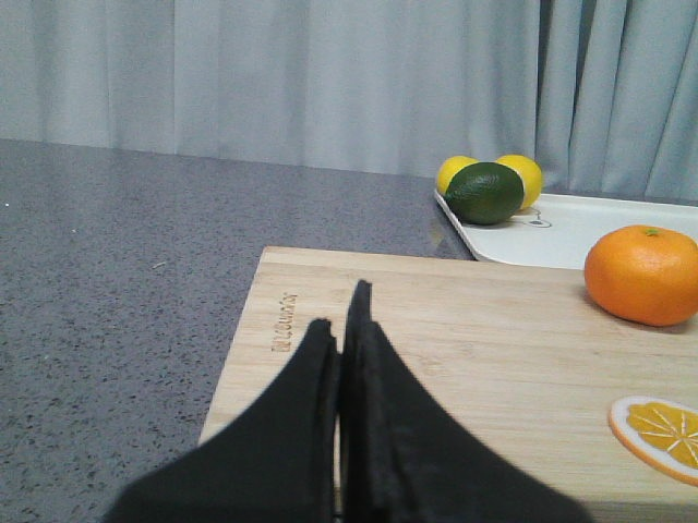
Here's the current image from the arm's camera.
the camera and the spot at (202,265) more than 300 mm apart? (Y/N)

Y

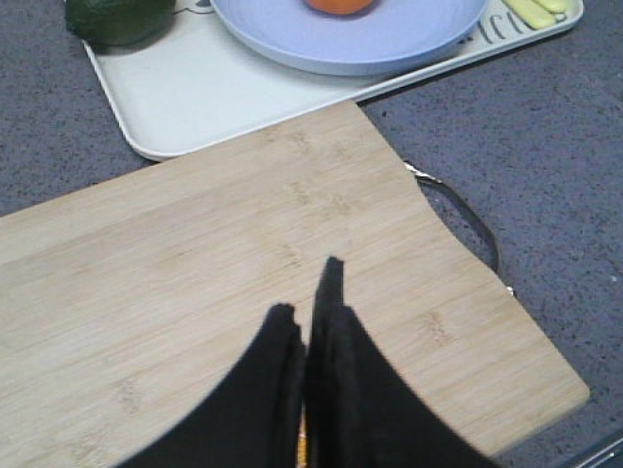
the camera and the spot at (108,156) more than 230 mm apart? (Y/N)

Y

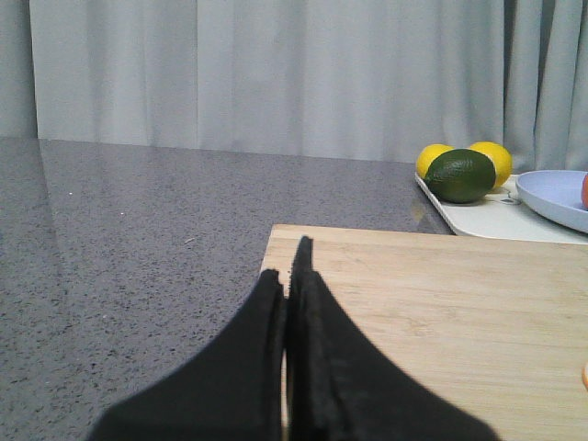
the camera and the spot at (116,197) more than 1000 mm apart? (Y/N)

N

